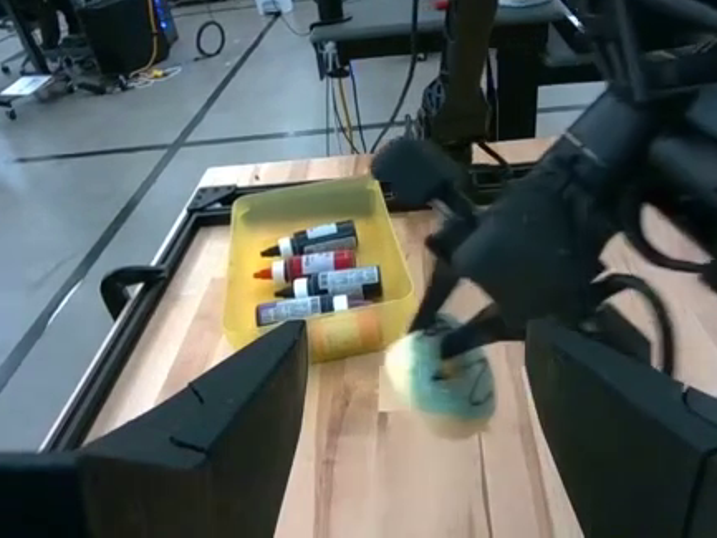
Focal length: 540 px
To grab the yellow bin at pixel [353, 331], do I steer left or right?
left
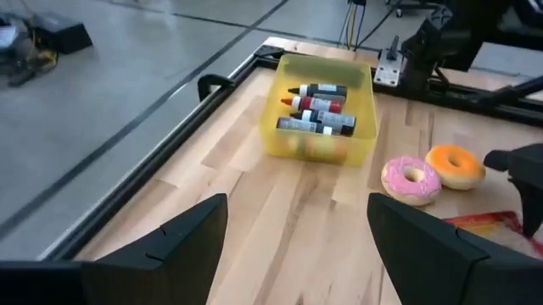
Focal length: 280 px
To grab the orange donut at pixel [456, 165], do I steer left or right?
right
